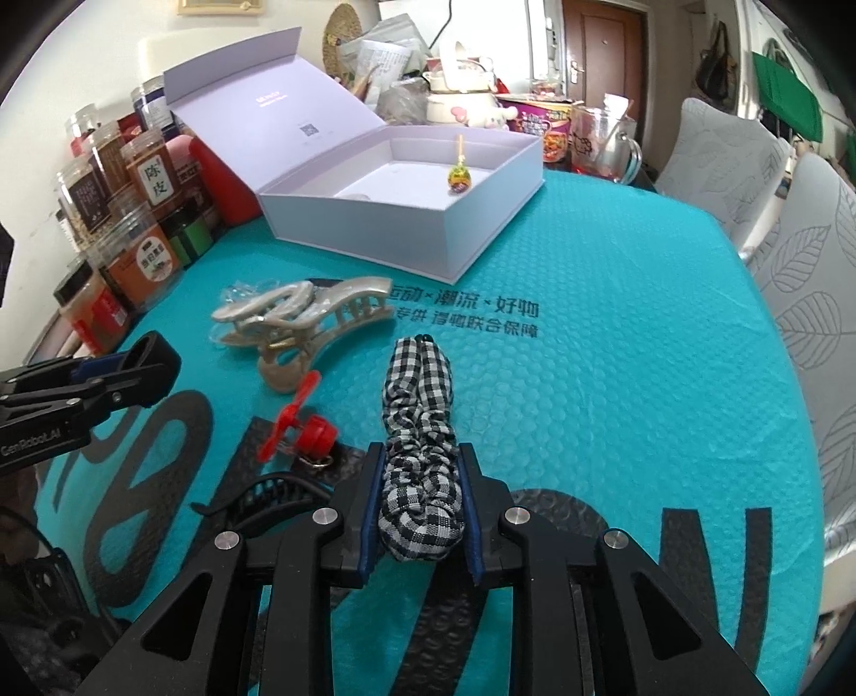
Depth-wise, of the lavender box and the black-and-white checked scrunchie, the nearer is the black-and-white checked scrunchie.
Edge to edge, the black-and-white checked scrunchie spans 24 mm.
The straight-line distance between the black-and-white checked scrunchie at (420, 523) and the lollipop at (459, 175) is 319 mm.
